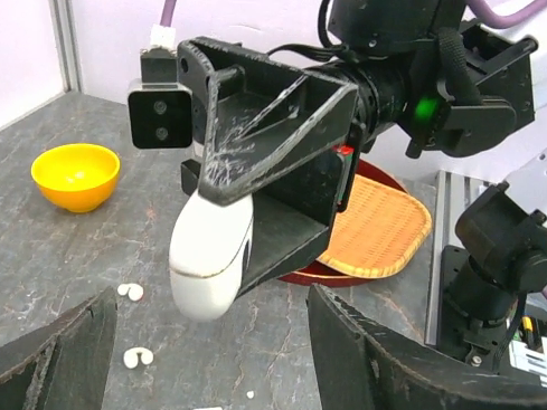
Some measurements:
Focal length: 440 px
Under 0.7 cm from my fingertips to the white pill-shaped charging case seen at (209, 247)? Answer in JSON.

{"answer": false}

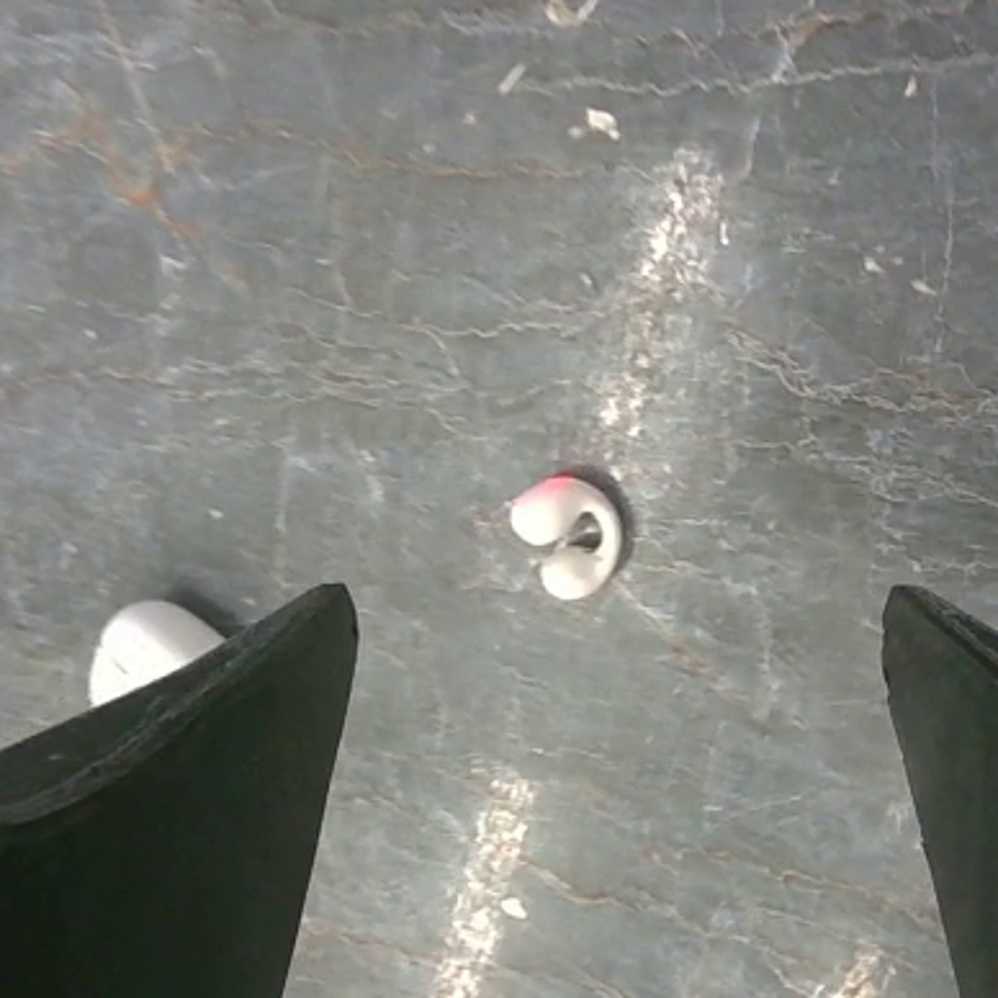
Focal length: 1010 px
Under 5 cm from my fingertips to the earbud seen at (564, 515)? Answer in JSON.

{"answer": false}

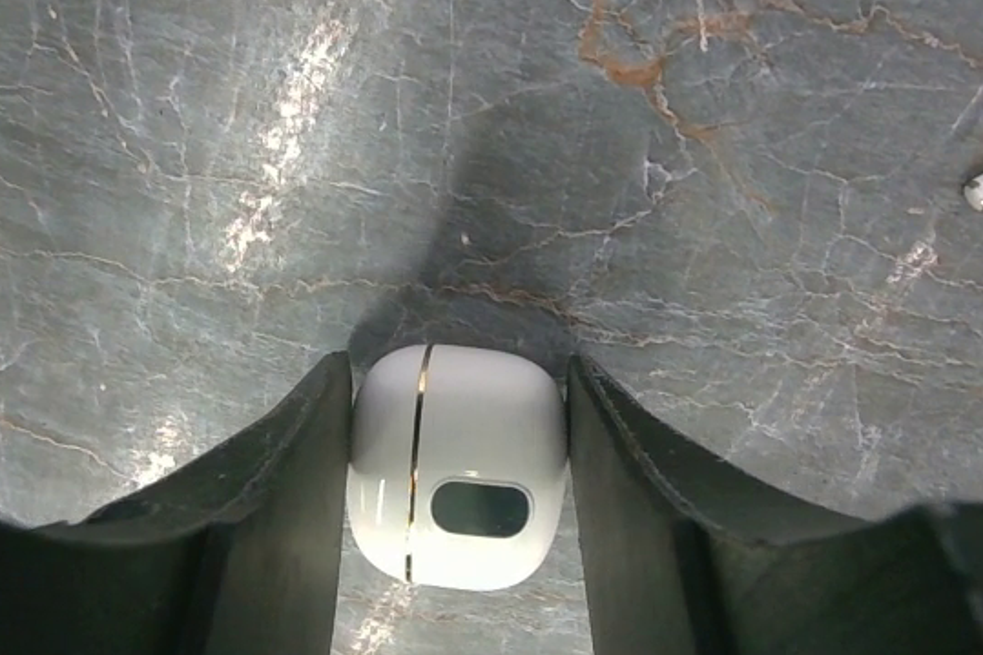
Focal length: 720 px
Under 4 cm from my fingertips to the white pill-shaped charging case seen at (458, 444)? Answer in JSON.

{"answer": true}

